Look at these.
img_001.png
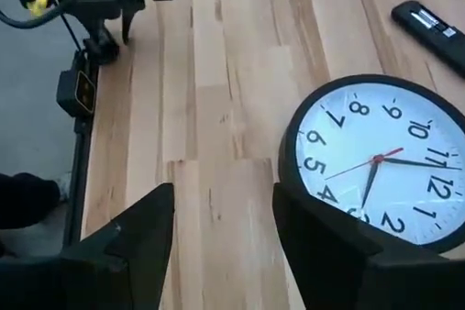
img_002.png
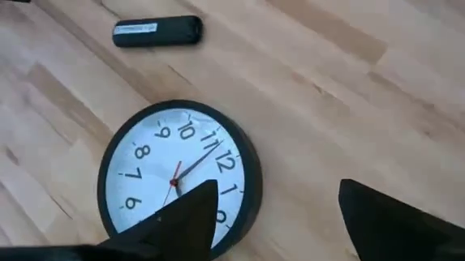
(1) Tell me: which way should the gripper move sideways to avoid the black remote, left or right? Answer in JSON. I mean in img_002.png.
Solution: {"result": "right"}
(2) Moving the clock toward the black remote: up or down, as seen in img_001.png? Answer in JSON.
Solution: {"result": "up"}
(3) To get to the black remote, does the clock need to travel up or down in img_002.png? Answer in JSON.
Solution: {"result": "up"}
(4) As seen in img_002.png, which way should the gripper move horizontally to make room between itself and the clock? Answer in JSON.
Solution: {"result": "right"}
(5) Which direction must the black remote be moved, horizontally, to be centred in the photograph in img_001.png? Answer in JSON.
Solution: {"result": "left"}
